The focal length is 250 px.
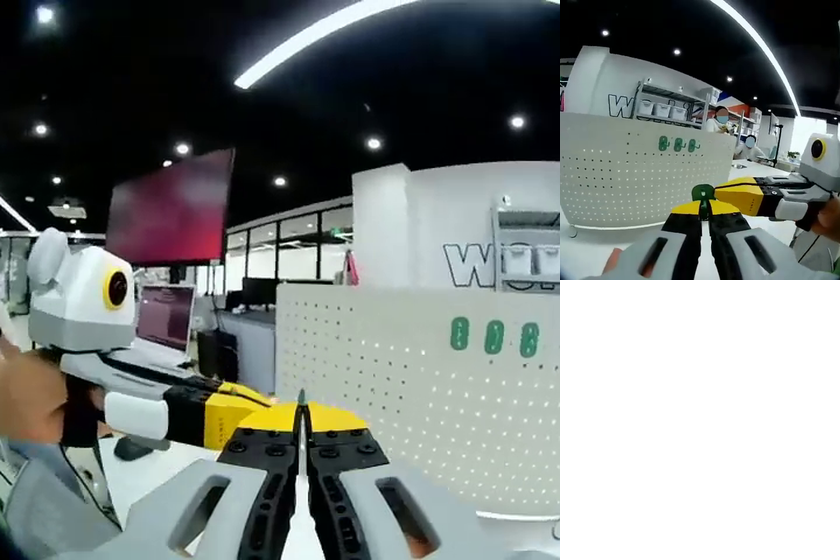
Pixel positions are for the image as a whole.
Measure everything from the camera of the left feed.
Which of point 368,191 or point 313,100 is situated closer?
point 313,100

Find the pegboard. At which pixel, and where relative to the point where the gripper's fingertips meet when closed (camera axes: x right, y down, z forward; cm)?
[416, 397], offset (17.5, 11.3, 17.1)

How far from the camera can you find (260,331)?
235.7 cm

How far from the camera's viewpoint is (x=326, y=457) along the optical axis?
2.45 inches

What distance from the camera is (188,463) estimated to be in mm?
380

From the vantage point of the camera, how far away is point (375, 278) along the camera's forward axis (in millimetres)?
2582

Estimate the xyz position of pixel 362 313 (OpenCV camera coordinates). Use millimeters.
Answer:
(130, 55, 376)

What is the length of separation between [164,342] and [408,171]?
2.930 metres

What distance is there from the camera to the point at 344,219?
3.823 metres

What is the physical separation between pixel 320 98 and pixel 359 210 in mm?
1413

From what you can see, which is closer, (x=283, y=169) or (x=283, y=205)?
(x=283, y=169)

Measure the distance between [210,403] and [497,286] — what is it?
210.8 centimetres

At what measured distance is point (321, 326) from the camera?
1.443 feet

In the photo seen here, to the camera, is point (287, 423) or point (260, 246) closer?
point (287, 423)

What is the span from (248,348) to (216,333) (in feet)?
1.374

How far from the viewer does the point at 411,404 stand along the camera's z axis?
0.298m

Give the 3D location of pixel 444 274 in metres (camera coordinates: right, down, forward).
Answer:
(1.743, -0.071, 2.227)

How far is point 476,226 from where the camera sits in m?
1.938
